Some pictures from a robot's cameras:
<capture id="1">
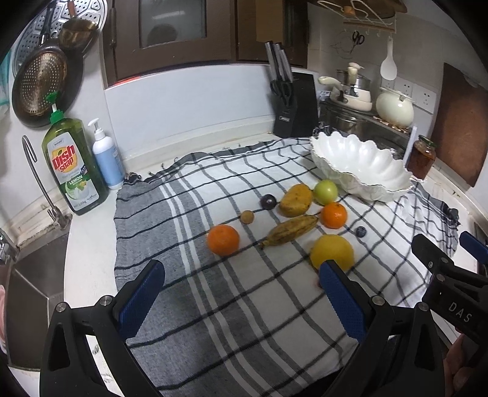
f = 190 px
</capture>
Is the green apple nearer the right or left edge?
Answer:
Right
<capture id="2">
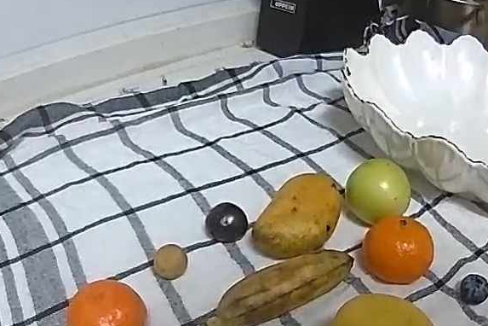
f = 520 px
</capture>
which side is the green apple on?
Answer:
Right
